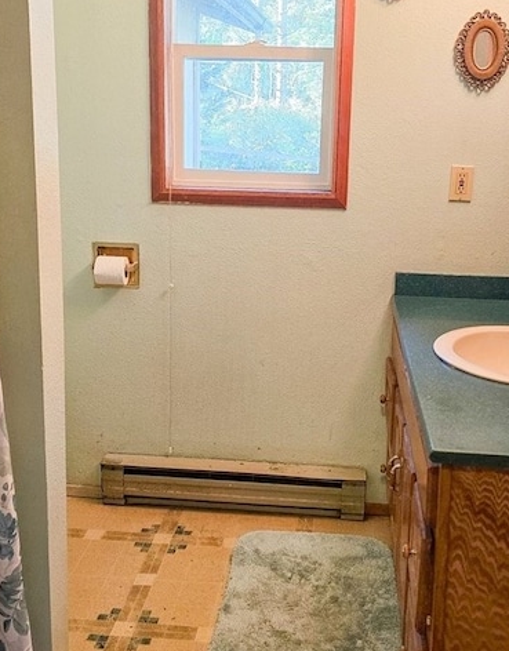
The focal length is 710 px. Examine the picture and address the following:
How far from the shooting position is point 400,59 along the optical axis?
222 centimetres

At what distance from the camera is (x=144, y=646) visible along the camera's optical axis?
2.06 metres

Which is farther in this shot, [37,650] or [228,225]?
[228,225]

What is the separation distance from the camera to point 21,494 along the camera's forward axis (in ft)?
5.48

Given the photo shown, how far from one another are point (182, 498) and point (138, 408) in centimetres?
37

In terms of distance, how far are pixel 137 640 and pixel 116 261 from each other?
1.18 metres

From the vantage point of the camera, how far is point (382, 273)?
2436 mm

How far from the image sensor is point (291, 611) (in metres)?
2.17

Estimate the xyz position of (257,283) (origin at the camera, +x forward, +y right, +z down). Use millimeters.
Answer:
(2504, 11, -153)

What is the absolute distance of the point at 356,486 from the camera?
2594 millimetres

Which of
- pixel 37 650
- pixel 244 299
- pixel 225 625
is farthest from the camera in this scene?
pixel 244 299

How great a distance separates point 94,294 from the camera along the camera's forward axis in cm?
260

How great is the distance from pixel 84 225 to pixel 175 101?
21.7 inches

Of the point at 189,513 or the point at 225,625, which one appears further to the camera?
the point at 189,513

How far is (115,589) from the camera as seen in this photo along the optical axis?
7.48ft

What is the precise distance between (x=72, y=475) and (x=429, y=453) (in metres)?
1.79

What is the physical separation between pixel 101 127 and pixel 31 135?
1.03 m

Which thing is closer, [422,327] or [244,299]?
[422,327]

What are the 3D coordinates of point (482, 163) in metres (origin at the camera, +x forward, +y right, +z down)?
(2.29, 0.76, -0.54)

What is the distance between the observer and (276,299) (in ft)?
8.25

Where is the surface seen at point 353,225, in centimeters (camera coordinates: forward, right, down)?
(240, 34, -35)

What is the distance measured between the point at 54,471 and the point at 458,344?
112cm

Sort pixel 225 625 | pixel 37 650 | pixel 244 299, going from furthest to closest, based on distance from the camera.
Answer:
pixel 244 299, pixel 225 625, pixel 37 650
